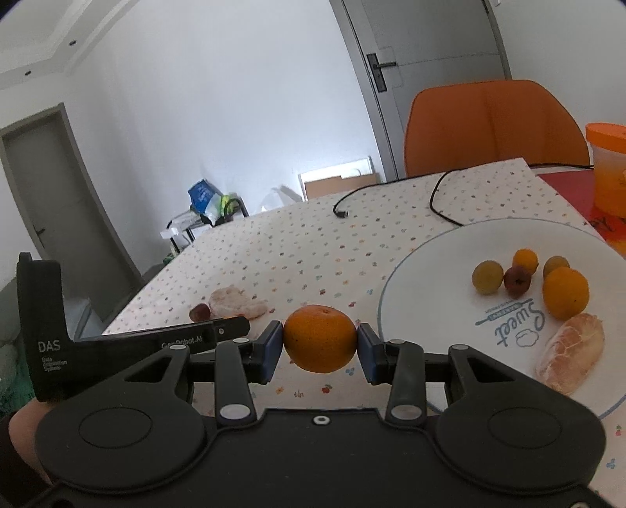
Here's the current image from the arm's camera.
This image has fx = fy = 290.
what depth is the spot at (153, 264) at 2537mm
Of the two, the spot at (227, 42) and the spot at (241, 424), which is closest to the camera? the spot at (241, 424)
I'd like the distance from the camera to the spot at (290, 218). 520mm
